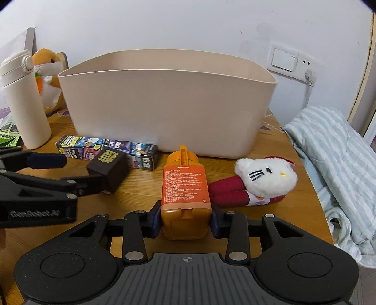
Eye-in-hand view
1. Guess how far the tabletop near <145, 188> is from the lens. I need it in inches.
8 inches
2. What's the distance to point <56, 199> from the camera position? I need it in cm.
8 centimetres
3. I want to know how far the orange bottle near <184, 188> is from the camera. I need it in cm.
12 centimetres
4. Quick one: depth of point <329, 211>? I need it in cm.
23 centimetres
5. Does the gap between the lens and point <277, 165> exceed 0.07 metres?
yes
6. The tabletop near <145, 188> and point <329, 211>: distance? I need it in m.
0.31 metres
